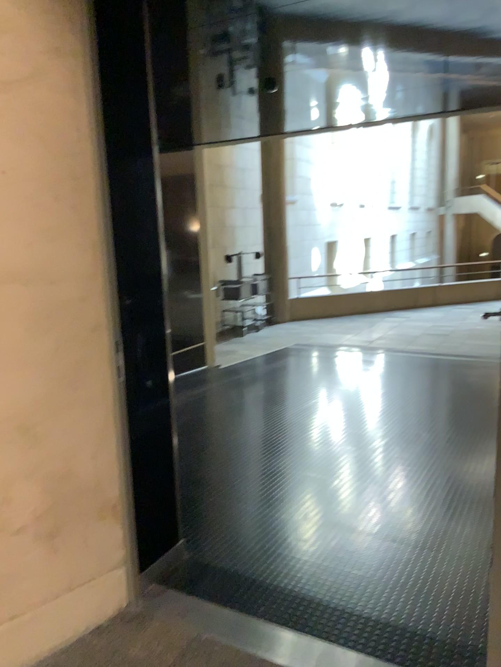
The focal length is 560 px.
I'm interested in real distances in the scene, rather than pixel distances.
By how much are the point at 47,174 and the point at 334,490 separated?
93.4 inches

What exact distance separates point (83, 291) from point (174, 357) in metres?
0.59

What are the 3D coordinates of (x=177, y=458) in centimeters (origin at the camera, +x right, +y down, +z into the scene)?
(-34, 62, 260)

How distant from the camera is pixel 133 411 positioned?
225cm

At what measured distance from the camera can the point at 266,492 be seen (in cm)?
324

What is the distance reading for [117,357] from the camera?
2146mm

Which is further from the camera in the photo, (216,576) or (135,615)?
(216,576)

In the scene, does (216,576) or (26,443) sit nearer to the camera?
(26,443)

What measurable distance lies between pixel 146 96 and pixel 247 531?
2088 millimetres

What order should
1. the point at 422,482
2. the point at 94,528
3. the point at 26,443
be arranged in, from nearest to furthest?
1. the point at 26,443
2. the point at 94,528
3. the point at 422,482

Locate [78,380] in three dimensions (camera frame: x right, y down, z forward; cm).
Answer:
(-63, 20, 204)

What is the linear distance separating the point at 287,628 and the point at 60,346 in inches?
53.2

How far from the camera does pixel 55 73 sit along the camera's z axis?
186 cm

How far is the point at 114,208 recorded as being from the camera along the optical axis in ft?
6.97

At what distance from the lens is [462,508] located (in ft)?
10.0

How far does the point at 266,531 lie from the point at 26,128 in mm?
2130

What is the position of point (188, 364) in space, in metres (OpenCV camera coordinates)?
(-0.28, 0.17, 2.52)

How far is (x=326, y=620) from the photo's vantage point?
214 cm

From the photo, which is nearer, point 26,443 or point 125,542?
point 26,443

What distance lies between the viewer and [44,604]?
2043 millimetres

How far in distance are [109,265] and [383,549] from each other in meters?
1.82

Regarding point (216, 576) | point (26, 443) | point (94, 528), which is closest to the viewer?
point (26, 443)

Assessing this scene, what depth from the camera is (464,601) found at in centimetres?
227
